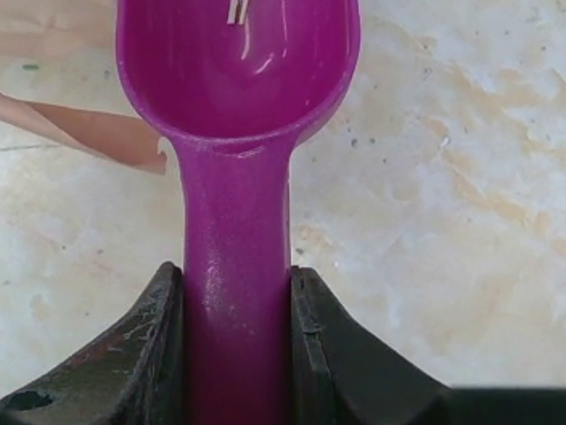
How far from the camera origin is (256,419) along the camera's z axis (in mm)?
123

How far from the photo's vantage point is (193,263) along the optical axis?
5.11 inches

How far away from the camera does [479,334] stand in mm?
282

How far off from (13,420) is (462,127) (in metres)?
0.253

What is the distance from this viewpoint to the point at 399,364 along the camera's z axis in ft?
0.298

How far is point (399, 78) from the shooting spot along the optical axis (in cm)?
26.4

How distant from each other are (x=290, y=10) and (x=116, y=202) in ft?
0.401

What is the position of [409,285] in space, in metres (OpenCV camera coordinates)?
(0.054, 0.031, 0.275)

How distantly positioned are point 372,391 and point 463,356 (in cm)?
21.8

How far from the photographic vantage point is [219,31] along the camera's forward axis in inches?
6.78

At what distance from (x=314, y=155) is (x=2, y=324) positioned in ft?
0.477

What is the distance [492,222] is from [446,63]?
0.235 feet

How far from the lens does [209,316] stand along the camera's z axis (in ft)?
0.413

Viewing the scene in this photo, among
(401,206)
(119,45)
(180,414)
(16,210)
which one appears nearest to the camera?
(180,414)

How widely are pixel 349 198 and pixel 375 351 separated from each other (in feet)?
0.573

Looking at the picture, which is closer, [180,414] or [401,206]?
[180,414]

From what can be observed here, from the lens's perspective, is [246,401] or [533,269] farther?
[533,269]

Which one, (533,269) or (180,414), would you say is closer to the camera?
(180,414)

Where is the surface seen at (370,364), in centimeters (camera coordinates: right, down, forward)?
(1.2, 2.1, 9.0)

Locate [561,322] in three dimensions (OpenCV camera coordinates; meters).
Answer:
(0.125, 0.049, 0.286)

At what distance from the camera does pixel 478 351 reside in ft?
0.928

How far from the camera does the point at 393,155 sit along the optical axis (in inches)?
10.52

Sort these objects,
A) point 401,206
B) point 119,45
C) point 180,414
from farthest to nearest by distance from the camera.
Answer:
point 401,206 > point 119,45 > point 180,414
